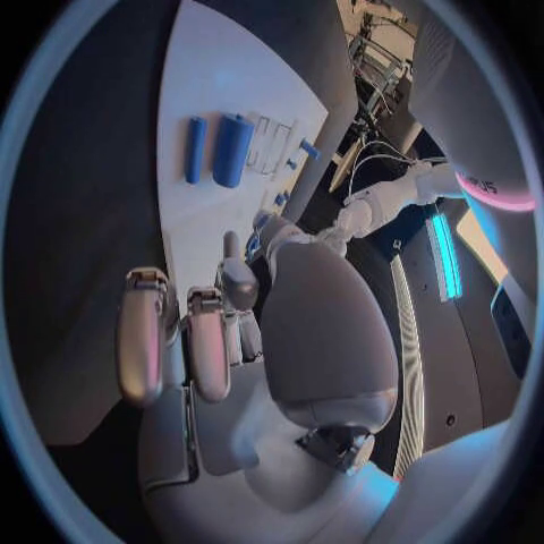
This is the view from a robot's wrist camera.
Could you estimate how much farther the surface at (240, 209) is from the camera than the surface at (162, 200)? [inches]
5.4in
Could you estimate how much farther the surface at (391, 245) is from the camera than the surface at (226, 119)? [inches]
99.8in
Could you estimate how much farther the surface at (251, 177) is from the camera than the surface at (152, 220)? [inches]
3.9in
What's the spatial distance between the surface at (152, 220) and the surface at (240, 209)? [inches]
6.1in
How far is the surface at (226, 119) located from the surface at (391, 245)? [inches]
147.2in
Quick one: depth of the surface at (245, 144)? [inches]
5.0in
